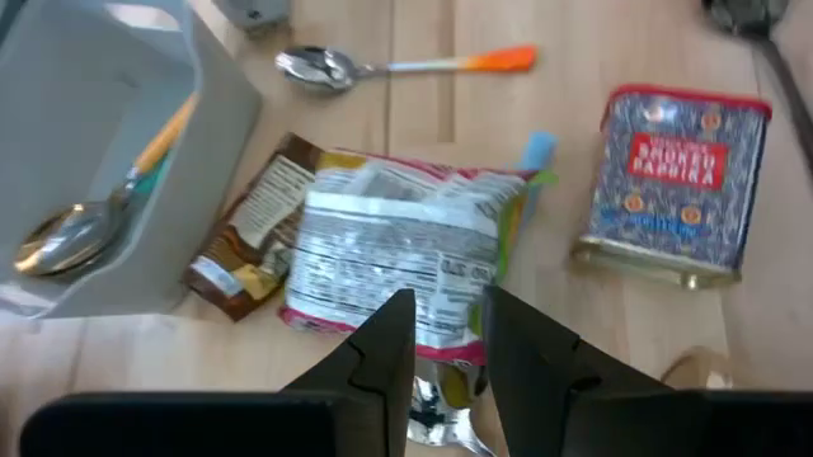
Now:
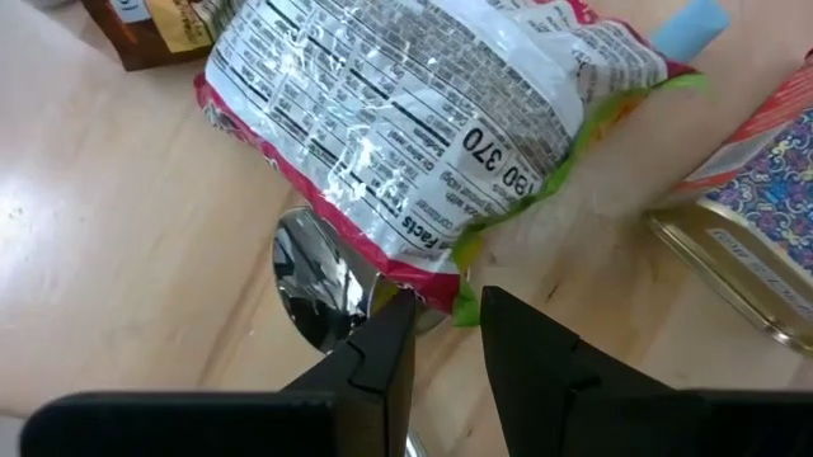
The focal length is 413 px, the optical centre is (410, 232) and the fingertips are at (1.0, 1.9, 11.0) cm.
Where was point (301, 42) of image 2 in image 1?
[337, 263]
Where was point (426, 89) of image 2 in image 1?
[411, 255]
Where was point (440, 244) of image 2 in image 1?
[460, 327]
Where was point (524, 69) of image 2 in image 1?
[451, 221]
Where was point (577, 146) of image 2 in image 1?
[502, 239]
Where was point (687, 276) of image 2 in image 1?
[621, 275]
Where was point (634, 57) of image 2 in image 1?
[502, 184]
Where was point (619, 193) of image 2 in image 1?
[552, 250]
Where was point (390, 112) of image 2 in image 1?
[400, 274]
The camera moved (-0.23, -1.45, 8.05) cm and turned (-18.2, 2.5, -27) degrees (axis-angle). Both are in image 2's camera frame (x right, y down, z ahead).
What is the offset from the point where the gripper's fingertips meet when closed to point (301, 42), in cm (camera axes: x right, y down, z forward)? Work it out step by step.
Match in image 1: (337, 263)
Lens distortion: small
Corrected for the turn = (337, 263) rotated by (18.2, -2.5, 27) degrees = (341, 91)
Disparity in y = 91 − 42 = 49 px
Pixels from centre = 91 − 232 = -141 px
Depth = (focal length × move down − pixels from centre × move ahead) / disparity = (413 × (-1.45) − (-141) × 8.05) / 49 = (-598.85 − (-1135.05)) / 49 = 536.2 / 49 = 10.9 cm
Right of the camera = (x − centre x) × depth / focal length = (301 − 410) × 10.9 / 413 = -2.9 cm
Down from the camera = (y − centre y) × depth / focal length = (42 − 232) × 10.9 / 413 = -5.0 cm
Offset = (right, down, depth) − fingertips = (-2.9, -5.0, 10.9) − (1.0, 1.9, 11.0) = (-3.9, -6.9, -0.1) cm
Is that point where the fingertips would close? no
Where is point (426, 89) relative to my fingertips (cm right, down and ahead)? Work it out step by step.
Match in image 1: (411, 255)
Lens distortion: small
Corrected for the turn = (411, 255) rotated by (18.2, -2.5, 27) degrees = (414, 120)
Disparity in y = 120 − 89 = 31 px
Pixels from centre = 120 − 232 = -112 px
Depth = (focal length × move down − pixels from centre × move ahead) / disparity = (413 × (-1.45) − (-112) × 8.05) / 31 = (-598.85 − (-901.6)) / 31 = 302.75 / 31 = 9.8 cm
Right of the camera = (x − centre x) × depth / focal length = (426 − 410) × 9.8 / 413 = 0.4 cm
Down from the camera = (y − centre y) × depth / focal length = (89 − 232) × 9.8 / 413 = -3.4 cm
Offset = (right, down, depth) − fingertips = (0.4, -3.4, 9.8) − (1.0, 1.9, 11.0) = (-0.6, -5.3, -1.2) cm
Is that point where the fingertips would close? no
